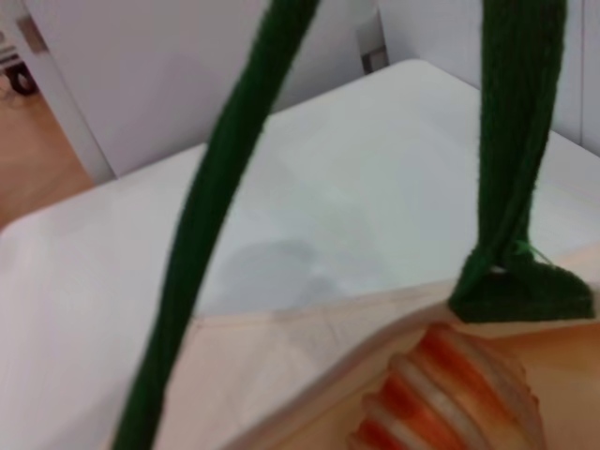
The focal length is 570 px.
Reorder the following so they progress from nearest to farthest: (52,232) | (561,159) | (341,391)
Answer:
(341,391) < (561,159) < (52,232)

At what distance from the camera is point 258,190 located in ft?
2.003

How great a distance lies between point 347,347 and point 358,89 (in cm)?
43.2

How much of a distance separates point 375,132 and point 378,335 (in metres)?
0.300

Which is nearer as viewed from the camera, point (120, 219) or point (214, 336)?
point (214, 336)

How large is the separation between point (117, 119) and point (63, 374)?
39.0cm

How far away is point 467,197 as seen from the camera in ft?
1.645

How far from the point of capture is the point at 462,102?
637 mm

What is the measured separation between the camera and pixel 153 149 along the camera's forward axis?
78.7 centimetres

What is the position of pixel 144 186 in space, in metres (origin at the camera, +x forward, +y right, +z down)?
(0.696, -0.197, -0.049)

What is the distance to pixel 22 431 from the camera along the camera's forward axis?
429 mm

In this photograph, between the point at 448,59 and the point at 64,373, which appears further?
the point at 448,59

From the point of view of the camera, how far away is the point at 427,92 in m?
0.681

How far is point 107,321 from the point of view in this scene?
1.660 feet

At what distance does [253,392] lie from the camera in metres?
0.396

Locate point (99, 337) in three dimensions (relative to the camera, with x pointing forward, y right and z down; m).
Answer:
(0.491, -0.177, 0.096)

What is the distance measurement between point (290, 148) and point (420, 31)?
239mm

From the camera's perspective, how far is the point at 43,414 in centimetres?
43.8

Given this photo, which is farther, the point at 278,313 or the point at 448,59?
the point at 448,59

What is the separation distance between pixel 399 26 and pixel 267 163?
30.0 centimetres

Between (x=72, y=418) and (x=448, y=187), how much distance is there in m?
0.364

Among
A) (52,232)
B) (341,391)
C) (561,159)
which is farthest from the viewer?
(52,232)

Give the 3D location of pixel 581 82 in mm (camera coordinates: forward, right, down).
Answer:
(481, 231, -121)
